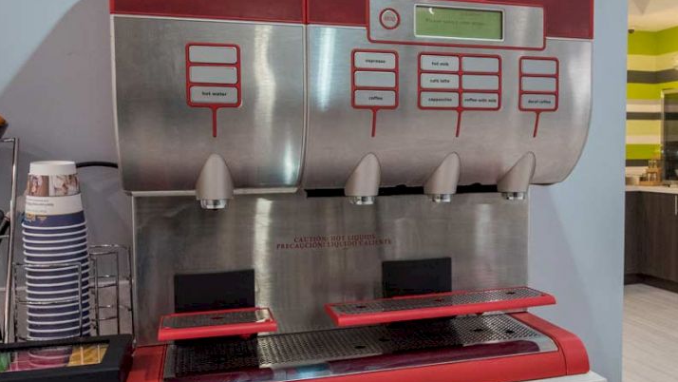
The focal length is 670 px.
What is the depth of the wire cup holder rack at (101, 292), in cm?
133.9
